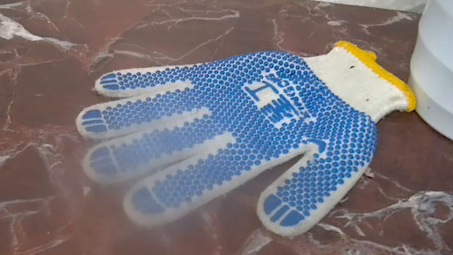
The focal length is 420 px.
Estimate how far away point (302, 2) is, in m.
0.387
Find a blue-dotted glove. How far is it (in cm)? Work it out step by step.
Location: (209, 122)
Edges: (84, 167), (375, 131)
Size in the image = √((375 - 84)² + (167 - 131)²) = 293 px
True size ≈ 17.8 cm
Distance = focal length × true size / size in the image = 420 × 17.8 / 293 = 25.5 cm
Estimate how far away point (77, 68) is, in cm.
30.0
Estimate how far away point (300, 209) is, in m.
0.224
